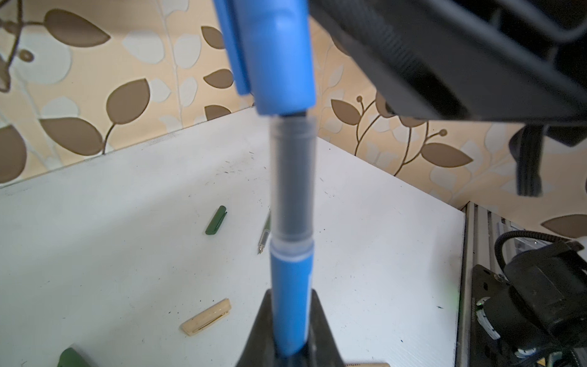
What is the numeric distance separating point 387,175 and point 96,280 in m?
0.617

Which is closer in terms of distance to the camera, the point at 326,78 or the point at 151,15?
the point at 151,15

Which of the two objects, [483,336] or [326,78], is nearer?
[483,336]

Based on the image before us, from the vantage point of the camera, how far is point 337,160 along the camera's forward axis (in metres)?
0.587

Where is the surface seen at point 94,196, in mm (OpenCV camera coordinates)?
(-361, 21, 376)

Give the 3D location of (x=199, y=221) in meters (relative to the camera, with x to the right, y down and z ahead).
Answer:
(-0.168, 0.063, 0.373)

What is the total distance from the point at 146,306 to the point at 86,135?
15.46 inches

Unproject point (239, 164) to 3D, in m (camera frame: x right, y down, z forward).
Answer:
(-0.132, -0.043, 0.507)

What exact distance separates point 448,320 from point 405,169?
0.392m

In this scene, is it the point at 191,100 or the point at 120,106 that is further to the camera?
the point at 191,100

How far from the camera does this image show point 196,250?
1.095 ft

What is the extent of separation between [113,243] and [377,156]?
655 mm

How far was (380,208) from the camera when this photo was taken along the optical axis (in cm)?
47.2

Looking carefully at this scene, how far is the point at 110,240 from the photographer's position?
0.322 metres

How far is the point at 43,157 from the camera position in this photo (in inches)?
16.02

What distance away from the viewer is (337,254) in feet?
1.217

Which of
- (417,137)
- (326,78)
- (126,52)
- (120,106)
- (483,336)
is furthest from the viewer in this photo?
(326,78)

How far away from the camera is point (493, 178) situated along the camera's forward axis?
0.504 meters

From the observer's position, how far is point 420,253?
1.316 ft

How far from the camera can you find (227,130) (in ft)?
2.019

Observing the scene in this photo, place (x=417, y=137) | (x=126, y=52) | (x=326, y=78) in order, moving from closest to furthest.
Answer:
(x=126, y=52) < (x=417, y=137) < (x=326, y=78)

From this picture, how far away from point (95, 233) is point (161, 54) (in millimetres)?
390

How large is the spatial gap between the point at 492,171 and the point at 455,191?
0.286ft
